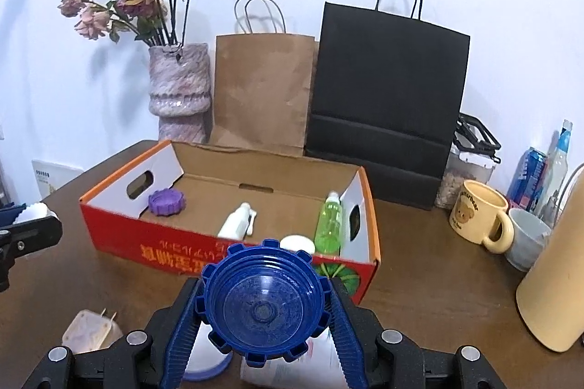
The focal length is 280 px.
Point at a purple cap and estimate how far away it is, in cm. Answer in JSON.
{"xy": [165, 203], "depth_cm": 37.9}
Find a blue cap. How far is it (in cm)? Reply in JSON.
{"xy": [264, 300], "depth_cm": 11.4}
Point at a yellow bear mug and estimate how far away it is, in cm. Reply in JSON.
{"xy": [478, 215], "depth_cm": 35.5}
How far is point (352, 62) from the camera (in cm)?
39.1
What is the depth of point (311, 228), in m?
0.386
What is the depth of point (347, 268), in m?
0.234
